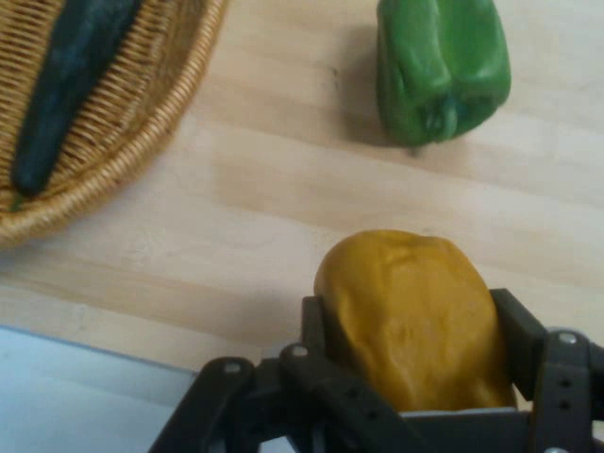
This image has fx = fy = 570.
the wooden cutting board at (284, 217) / the yellow-orange pepper at (415, 316) distance	152 mm
the spot at (361, 162) / the long cucumber at (66, 79) distance	161 mm
the spot at (80, 83) / the spot at (232, 260) distance	124 mm
the spot at (379, 166) / the spot at (514, 148) distance	74 mm
